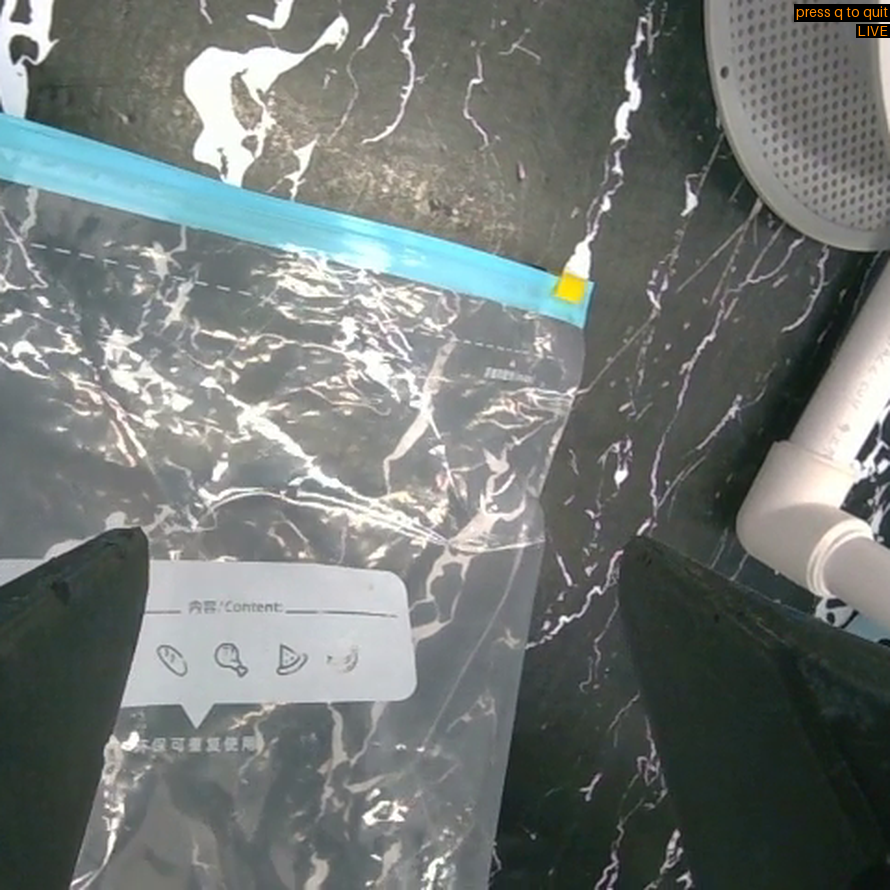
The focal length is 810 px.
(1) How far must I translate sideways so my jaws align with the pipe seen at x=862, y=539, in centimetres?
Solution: Approximately 17.9 cm right.
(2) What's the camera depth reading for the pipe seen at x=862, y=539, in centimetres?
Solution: Roughly 29.9 cm.
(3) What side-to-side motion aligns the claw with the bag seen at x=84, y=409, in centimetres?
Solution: 8.9 cm left or so.
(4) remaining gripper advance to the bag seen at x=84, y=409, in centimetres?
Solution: 8.0 cm from the fingertips.
